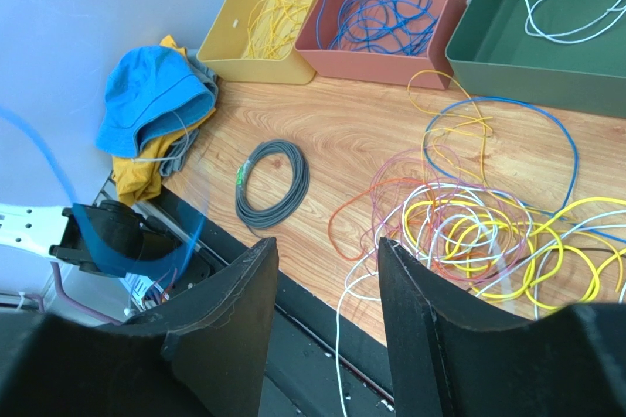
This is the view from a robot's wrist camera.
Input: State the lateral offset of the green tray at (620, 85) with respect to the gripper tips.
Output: My estimate is 217 millimetres to the right.
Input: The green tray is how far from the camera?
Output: I'd estimate 277 millimetres.
